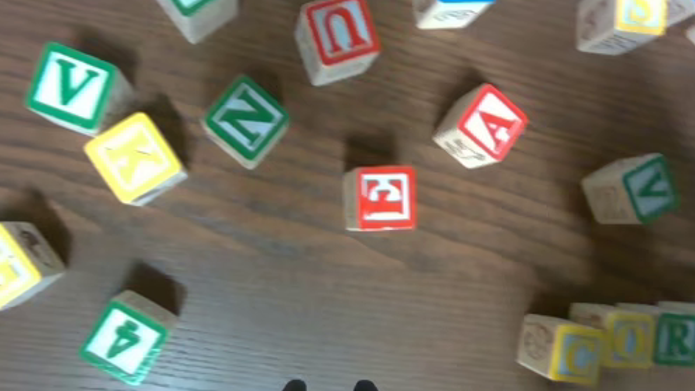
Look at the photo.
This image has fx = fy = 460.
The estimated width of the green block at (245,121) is 31 millimeters.
